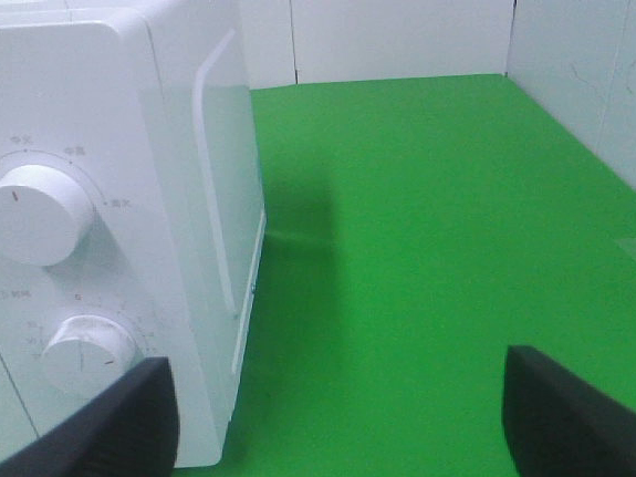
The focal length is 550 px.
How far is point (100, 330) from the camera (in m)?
0.250
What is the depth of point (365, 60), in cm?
87.4
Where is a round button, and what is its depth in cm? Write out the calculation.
Pixel: (37, 213)
Endpoints: (0, 252), (72, 179)
Size in the image = √((72 − 0)² + (252 − 179)²) = 103 px
Real size ≈ 4.1 cm
Distance from the camera = focal length × real size ÷ size in the image = 550 × 4.1 ÷ 103 = 21.9 cm
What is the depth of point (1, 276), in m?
0.242
